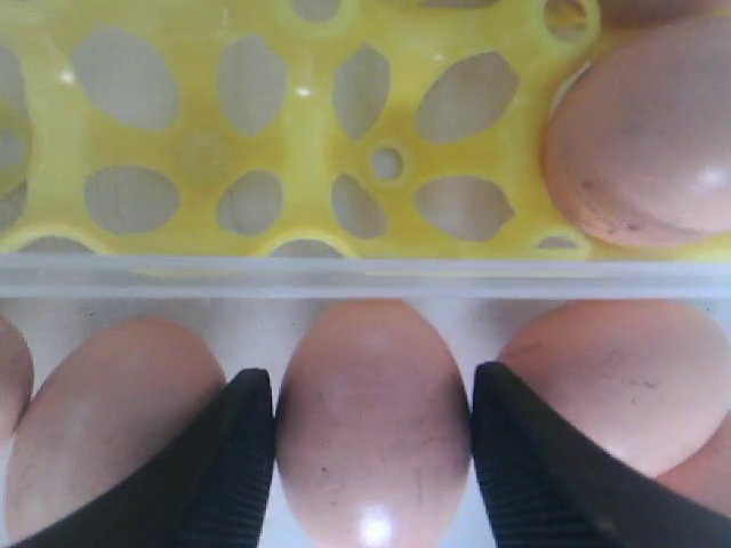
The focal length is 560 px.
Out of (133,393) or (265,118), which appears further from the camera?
(265,118)

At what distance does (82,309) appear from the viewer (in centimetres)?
13.8

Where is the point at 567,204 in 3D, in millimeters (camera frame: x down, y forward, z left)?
(-10, 116, -42)

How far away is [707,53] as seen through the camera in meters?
0.09

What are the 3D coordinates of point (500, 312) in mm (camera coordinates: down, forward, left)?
(17, 158, -38)

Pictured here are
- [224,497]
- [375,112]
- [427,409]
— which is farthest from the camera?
[375,112]

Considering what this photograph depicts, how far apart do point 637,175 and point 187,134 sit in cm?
9.2

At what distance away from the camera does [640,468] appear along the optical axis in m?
0.12

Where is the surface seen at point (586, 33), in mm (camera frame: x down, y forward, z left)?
(-43, 113, -44)

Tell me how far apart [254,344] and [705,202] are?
105mm

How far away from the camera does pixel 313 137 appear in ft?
0.38

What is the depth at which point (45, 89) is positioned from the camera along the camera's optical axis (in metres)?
0.11

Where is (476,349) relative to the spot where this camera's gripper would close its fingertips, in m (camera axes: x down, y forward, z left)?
(-0.006, 0.037, -0.030)

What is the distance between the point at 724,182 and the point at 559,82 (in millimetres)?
37

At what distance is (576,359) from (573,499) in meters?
0.06

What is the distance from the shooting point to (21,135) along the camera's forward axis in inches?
4.87

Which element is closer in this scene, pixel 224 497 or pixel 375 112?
pixel 224 497

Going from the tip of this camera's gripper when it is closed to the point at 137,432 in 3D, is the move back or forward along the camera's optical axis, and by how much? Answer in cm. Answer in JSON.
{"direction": "back", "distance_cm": 2.6}

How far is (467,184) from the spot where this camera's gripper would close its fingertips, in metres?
0.06

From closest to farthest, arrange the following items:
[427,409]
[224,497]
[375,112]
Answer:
1. [224,497]
2. [427,409]
3. [375,112]

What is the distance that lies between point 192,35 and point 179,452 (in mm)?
77

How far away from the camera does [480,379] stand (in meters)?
0.11

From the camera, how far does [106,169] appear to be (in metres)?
0.12

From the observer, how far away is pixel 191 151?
0.413 ft

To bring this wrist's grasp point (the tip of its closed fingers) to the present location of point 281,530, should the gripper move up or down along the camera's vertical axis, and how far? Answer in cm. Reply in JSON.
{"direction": "down", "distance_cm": 3.9}
